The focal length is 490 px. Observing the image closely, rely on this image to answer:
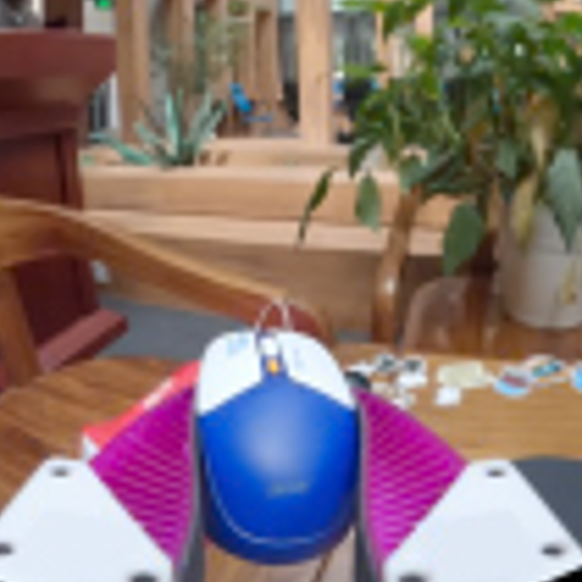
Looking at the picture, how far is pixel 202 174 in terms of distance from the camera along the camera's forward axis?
2286 millimetres

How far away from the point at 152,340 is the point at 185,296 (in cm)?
100.9

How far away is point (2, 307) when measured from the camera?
0.785 meters

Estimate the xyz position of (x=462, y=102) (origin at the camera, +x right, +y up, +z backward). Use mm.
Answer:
(333, 348, -835)

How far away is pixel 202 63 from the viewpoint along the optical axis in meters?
5.535

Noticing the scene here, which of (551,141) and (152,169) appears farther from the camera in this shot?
(152,169)

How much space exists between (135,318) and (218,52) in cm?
492.0

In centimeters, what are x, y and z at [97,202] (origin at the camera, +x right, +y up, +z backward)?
(-108.2, 47.1, -252.6)

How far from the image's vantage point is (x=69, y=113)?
1.373m

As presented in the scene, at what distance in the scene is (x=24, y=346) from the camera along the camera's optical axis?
828mm

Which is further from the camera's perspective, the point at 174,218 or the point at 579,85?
the point at 174,218

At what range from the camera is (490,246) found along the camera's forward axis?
1.244m

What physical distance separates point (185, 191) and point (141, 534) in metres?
2.316

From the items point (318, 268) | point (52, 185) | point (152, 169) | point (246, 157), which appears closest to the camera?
point (52, 185)

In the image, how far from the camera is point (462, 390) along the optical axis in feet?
1.717

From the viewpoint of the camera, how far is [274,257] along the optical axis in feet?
5.529

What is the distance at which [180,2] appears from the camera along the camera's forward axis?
544.8 cm

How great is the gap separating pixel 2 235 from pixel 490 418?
82.9 centimetres

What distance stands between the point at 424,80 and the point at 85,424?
102.5 centimetres

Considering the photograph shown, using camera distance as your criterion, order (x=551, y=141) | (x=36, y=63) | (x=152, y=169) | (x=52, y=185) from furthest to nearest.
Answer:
(x=152, y=169) → (x=52, y=185) → (x=36, y=63) → (x=551, y=141)

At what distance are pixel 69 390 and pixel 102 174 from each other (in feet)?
6.407

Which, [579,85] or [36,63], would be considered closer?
[579,85]

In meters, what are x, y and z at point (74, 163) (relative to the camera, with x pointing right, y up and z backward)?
(-0.726, 0.409, -1.472)
